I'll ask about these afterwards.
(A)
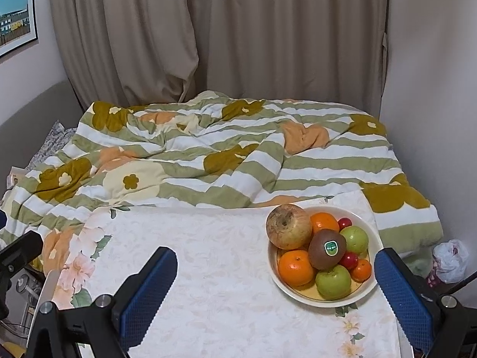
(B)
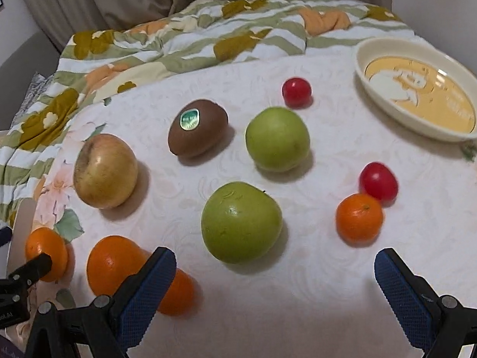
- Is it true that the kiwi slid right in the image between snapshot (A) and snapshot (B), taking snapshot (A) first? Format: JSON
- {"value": "no"}
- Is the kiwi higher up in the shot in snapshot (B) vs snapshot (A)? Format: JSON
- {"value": "yes"}
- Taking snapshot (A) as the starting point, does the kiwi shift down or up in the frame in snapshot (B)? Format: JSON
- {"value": "up"}
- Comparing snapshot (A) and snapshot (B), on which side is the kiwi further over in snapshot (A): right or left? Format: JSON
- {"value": "right"}
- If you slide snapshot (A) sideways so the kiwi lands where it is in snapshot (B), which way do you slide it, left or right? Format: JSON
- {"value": "left"}
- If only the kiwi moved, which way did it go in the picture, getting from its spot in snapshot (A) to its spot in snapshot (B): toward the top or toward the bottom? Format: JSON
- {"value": "toward the top"}
